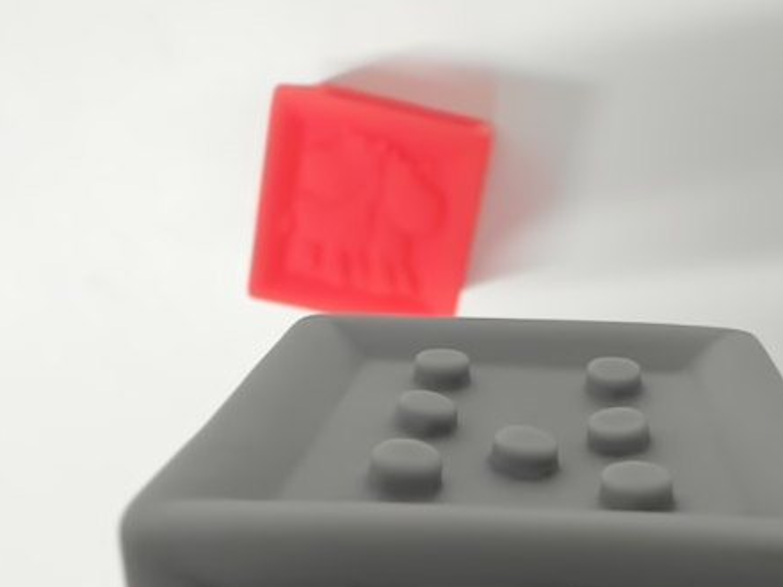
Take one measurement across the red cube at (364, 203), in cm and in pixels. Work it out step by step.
Physical span ~ 5.4 cm
Endpoints: (262, 185), (474, 224)
Apparent span = sqrt((474 - 262)**2 + (224 - 185)**2) = 216 px
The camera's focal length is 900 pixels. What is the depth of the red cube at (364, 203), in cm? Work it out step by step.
Depth = focal length * physical span / apparent span = 900 * 5.4 / 216 = 22.5 cm
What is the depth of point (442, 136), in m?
0.224
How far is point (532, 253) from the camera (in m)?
0.283
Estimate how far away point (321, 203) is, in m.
0.229
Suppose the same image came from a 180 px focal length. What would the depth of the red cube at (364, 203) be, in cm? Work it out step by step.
Depth = focal length * physical span / apparent span = 180 * 5.4 / 216 = 4.5 cm
